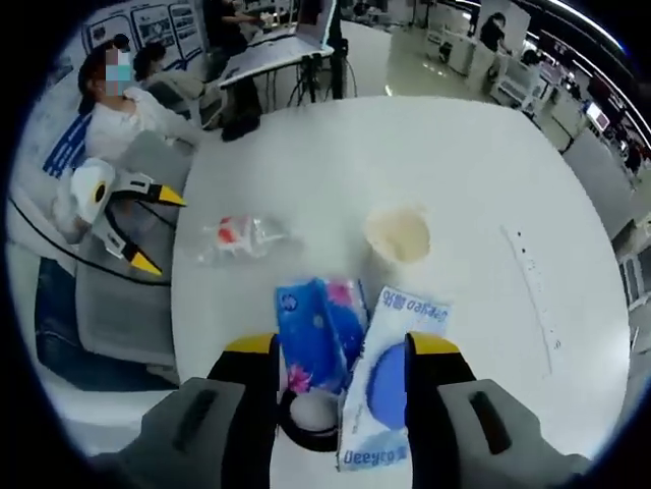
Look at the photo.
Looking through the camera, the blue tissue pack located at (315,331) is about 22.0 cm away.
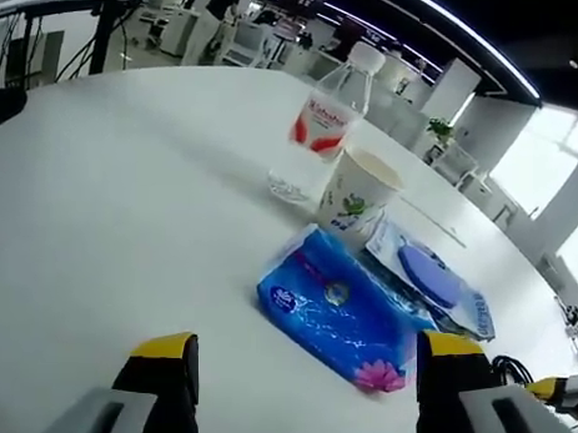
Looking through the camera, the blue flat packet located at (431,277) is about 27.6 cm away.
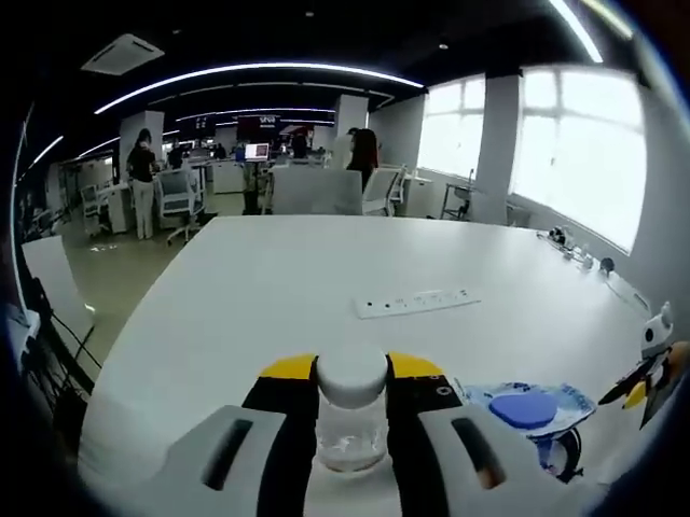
Looking through the camera, the spot at (470,101) is about 257.1 cm away.
